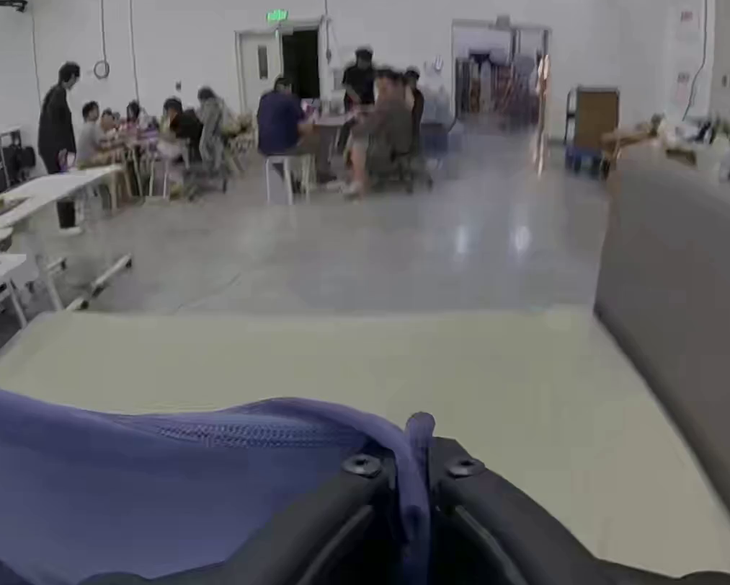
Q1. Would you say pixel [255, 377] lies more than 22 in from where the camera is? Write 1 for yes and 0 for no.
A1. 1

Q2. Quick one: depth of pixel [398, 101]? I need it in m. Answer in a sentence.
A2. The z-distance from the camera to pixel [398, 101] is 3.774 m.

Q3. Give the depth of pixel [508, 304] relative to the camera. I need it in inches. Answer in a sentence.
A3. In camera coordinates, pixel [508, 304] has a depth of 85.2 in.

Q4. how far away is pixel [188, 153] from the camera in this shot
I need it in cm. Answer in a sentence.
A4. Pixel [188, 153] is at a depth of 404.0 cm.

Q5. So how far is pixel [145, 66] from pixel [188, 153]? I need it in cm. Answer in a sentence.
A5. Measured point to point, pixel [145, 66] and pixel [188, 153] are 346.1 cm apart.

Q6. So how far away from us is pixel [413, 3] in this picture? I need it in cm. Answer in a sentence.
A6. Pixel [413, 3] appears at a camera distance of 529.7 cm.

